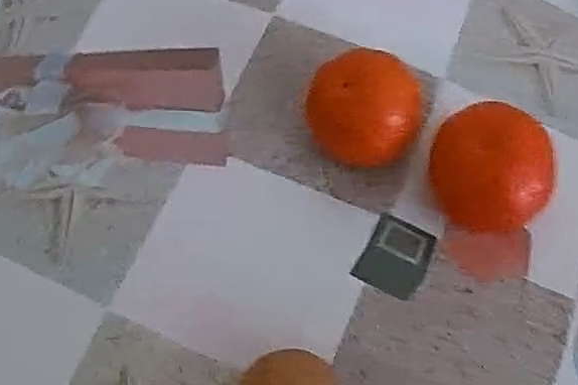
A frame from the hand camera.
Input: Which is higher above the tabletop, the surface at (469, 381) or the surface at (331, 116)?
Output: surface at (331, 116)
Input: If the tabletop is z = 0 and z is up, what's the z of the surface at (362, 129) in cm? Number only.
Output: 2
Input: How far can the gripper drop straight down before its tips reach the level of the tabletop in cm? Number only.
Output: 4
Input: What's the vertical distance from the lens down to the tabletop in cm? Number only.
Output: 17
